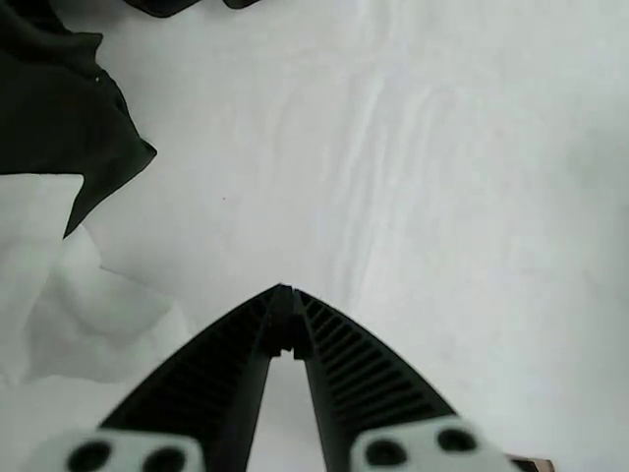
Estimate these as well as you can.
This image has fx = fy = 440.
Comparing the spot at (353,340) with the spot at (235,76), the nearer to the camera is the spot at (353,340).
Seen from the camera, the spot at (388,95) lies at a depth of 186mm.
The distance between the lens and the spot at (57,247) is 195mm.
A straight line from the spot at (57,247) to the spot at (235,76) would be 108mm long.
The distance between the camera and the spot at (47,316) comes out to 203mm.
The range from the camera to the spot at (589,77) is 182mm.
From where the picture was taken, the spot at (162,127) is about 191mm away.
